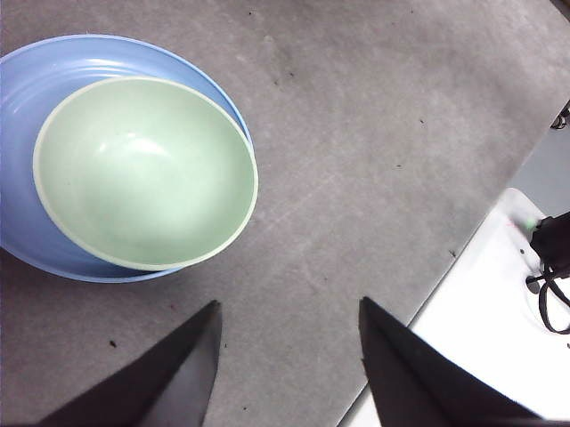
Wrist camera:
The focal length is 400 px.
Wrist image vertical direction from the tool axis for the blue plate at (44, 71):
Up.
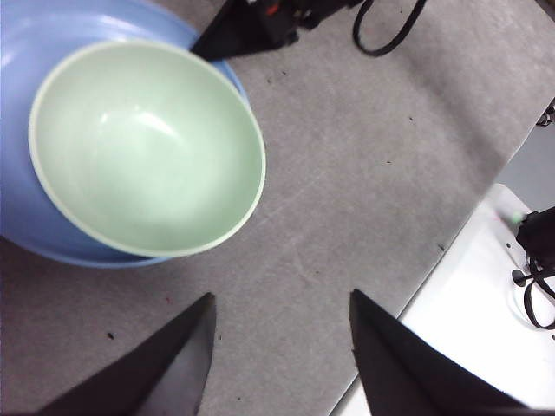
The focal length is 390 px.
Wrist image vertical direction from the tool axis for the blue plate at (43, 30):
Up.
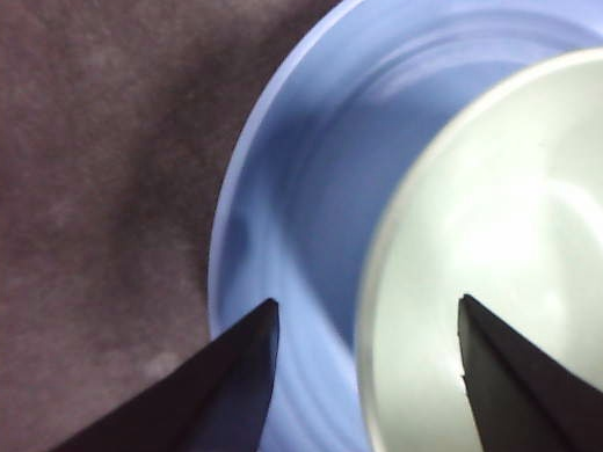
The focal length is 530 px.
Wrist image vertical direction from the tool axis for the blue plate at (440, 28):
Up.
